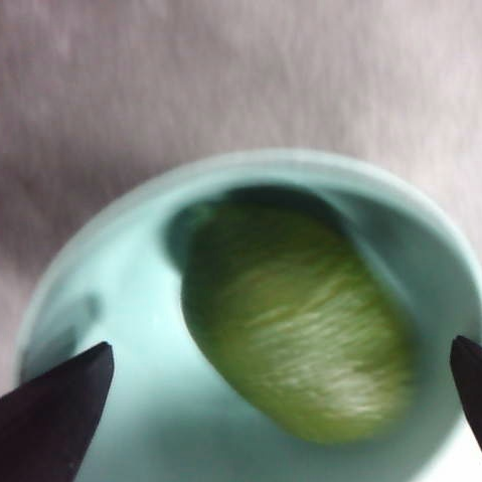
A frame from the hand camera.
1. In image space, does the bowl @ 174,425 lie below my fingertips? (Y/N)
Y
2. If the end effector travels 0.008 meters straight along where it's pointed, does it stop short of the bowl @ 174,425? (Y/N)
Y
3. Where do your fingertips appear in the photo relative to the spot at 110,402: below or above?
above
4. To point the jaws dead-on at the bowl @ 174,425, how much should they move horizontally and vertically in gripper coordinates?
3.8 centimeters left, 4.2 centimeters down
